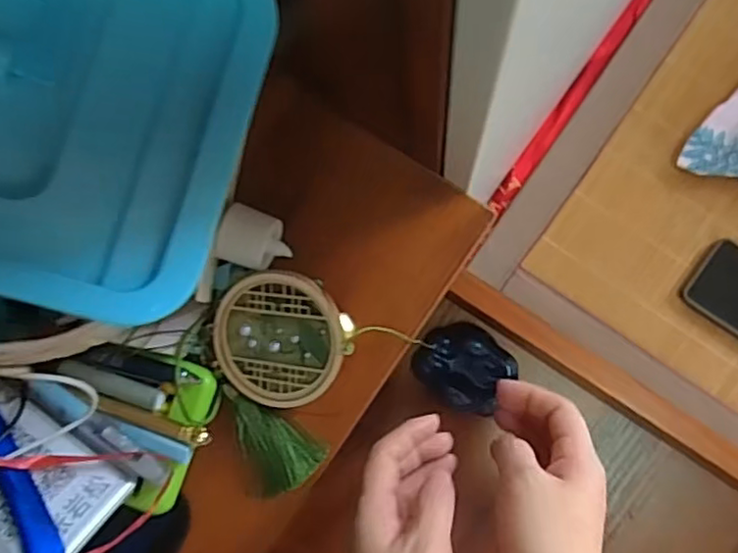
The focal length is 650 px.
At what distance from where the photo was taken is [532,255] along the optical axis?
27.48 inches

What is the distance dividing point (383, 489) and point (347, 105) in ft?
0.743

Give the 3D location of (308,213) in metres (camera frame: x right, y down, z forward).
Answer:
(-0.038, -0.040, 0.405)

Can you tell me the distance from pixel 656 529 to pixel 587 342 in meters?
0.209

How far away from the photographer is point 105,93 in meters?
0.233

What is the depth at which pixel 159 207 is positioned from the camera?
0.794ft

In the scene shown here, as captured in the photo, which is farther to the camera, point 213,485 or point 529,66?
point 529,66

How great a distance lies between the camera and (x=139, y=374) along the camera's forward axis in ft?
1.266

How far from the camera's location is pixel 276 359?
15.23 inches

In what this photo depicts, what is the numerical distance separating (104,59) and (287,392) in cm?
21.9

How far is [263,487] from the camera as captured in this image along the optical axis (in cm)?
39.0

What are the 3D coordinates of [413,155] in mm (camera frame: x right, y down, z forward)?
(28, -75, 405)

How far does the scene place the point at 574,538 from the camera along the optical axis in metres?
0.321

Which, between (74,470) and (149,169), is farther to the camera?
(74,470)

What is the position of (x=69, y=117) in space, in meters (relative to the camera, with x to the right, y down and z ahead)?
(-0.106, -0.057, 0.227)

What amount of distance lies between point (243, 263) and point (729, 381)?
548 millimetres

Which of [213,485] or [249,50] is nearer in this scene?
[249,50]

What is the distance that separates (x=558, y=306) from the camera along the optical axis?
692mm

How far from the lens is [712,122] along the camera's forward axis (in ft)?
2.258

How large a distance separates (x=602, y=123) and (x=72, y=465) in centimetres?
60.8

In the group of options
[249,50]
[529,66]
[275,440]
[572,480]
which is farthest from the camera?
[529,66]

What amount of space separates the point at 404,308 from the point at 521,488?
12.5cm

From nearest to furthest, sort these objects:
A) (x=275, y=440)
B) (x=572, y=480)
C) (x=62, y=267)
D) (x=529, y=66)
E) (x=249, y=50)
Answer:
1. (x=62, y=267)
2. (x=249, y=50)
3. (x=572, y=480)
4. (x=275, y=440)
5. (x=529, y=66)
